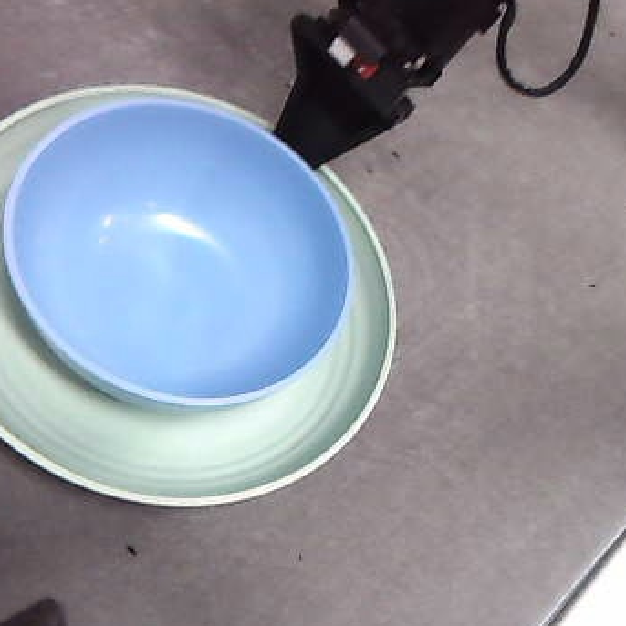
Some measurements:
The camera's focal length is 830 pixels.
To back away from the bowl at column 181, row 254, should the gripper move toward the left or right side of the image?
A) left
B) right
B
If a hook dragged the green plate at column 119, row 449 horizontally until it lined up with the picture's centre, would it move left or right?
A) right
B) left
A
